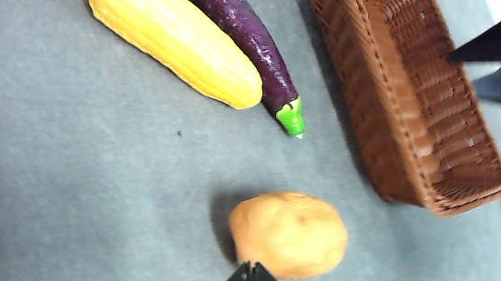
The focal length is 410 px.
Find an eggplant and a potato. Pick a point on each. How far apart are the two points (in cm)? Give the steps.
Eggplant: pixel (242, 36), depth ≈ 31.0 cm
Potato: pixel (289, 235), depth ≈ 24.4 cm
Gap in the image plane ≈ 14.5 cm
Depth gap = 31.0 - 24.4 = 6.6 cm
Total distance = sqrt(gap in the image plane^2 + depth gap^2) = sqrt(14.5^2 + 6.6^2) = 15.9 cm
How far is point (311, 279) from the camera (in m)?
0.314
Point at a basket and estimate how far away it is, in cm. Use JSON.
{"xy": [405, 94], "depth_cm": 51.4}
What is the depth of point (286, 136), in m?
0.351
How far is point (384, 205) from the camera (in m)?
0.409
